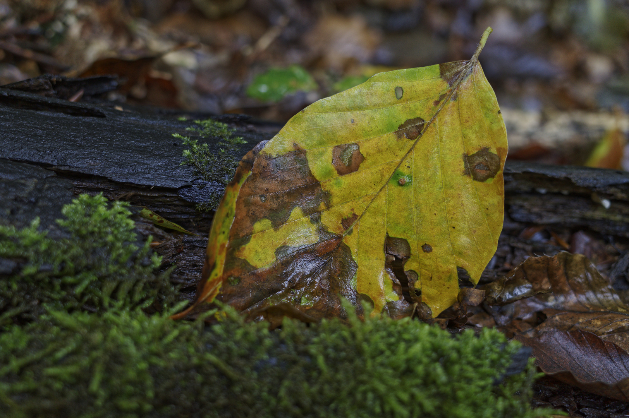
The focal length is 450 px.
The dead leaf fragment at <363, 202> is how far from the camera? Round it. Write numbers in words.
nine centimetres

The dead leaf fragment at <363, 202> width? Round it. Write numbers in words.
five centimetres

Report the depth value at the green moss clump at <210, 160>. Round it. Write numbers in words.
ten centimetres

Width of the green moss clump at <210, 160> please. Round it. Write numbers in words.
two centimetres

